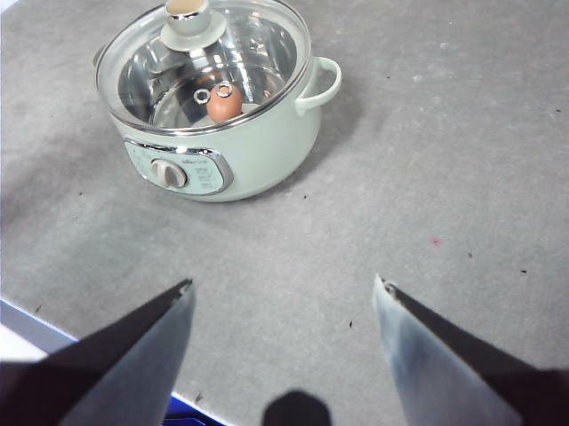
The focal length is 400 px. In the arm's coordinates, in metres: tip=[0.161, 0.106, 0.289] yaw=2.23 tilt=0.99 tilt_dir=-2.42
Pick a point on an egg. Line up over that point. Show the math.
Egg: at (225, 103)
Spot straight below the gripper: (318, 418)
Gap right in the picture ≈ -0.092 m
Gap up in the picture ≈ 0.309 m
Picture right, in the arm's axes = (cos(yaw), sin(yaw)) = (cos(2.23), sin(2.23)) = (-0.612, 0.790)
Picture up, in the arm's axes = (-sin(yaw), cos(yaw)) = (-0.790, -0.612)
Move = gap right × picture right + gap up × picture up = -0.092 × (-0.612, 0.790) + 0.309 × (-0.790, -0.612) = (-0.188, -0.262) m
Target = tip + move = (0.161, 0.106) + (-0.188, -0.262) = (-0.027, -0.156) m
Length of the move = √((-0.188)² + (-0.262)²) = 0.322 m
Already lined up (within 0.02 m)? 0.322 ≥ 0.02, so no
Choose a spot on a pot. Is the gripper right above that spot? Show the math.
Pot: at (258, 160)
Spot straight below the gripper: (318, 418)
Gap right in the picture ≈ -0.053 m
Gap up in the picture ≈ 0.236 m
Picture right, in the arm's axes = (cos(yaw), sin(yaw)) = (cos(2.23), sin(2.23)) = (-0.612, 0.790)
Picture up, in the arm's axes = (-sin(yaw), cos(yaw)) = (-0.790, -0.612)
Move = gap right × picture right + gap up × picture up = -0.053 × (-0.612, 0.790) + 0.236 × (-0.790, -0.612) = (-0.154, -0.186) m
Target = tip + move = (0.161, 0.106) + (-0.154, -0.186) = (0.007, -0.080) m
Length of the move = √((-0.154)² + (-0.186)²) = 0.241 m
Lined up (within 0.02 m)? 0.241 ≥ 0.02, so no
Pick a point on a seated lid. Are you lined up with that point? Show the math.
Seated lid: at (203, 67)
Spot straight below the gripper: (318, 418)
Gap right in the picture ≈ -0.130 m
Gap up in the picture ≈ 0.389 m
Picture right, in the arm's axes = (cos(yaw), sin(yaw)) = (cos(2.23), sin(2.23)) = (-0.612, 0.790)
Picture up, in the arm's axes = (-sin(yaw), cos(yaw)) = (-0.790, -0.612)
Move = gap right × picture right + gap up × picture up = -0.130 × (-0.612, 0.790) + 0.389 × (-0.790, -0.612) = (-0.228, -0.341) m
Target = tip + move = (0.161, 0.106) + (-0.228, -0.341) = (-0.067, -0.235) m
Length of the move = √((-0.228)² + (-0.341)²) = 0.410 m
Lined up (within 0.02 m)? 0.410 ≥ 0.02, so no
